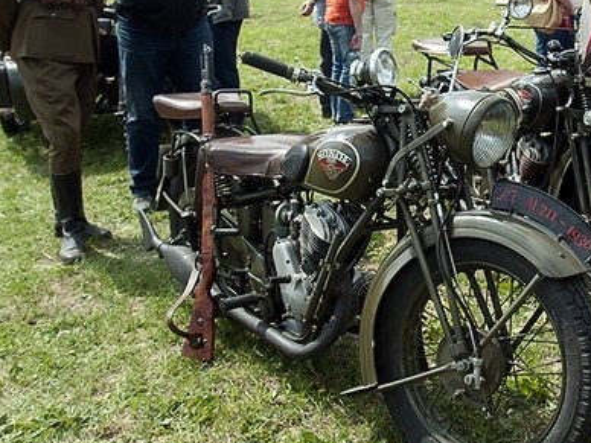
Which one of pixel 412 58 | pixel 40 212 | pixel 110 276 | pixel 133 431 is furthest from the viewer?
pixel 412 58

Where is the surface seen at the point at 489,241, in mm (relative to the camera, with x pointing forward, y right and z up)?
(2310, 587, -61)

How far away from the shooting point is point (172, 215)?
397 cm

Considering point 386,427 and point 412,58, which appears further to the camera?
point 412,58

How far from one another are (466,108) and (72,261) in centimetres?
300

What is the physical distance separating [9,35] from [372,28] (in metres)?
3.75

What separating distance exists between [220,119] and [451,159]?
1.68 m

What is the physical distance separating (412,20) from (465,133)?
1048 cm

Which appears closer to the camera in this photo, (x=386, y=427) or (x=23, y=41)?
(x=386, y=427)

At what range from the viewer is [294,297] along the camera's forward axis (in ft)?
9.82

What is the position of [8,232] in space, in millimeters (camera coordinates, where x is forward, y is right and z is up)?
(5210, -1800, -54)

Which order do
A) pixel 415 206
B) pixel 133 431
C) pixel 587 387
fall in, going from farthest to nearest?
1. pixel 133 431
2. pixel 415 206
3. pixel 587 387

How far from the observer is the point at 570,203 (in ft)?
12.6

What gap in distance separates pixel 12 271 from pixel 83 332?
0.97 meters

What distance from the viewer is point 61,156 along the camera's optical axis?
4.61 metres

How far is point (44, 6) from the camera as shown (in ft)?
14.3

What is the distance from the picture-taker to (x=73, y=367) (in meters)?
3.60

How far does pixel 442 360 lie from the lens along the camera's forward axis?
2.59 meters

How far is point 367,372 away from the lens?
2.69m

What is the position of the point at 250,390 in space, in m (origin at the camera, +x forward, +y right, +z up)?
(3.26, -0.17, -0.68)

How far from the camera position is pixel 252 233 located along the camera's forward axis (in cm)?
340

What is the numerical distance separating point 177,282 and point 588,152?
7.30 ft

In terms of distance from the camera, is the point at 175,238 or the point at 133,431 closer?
the point at 133,431
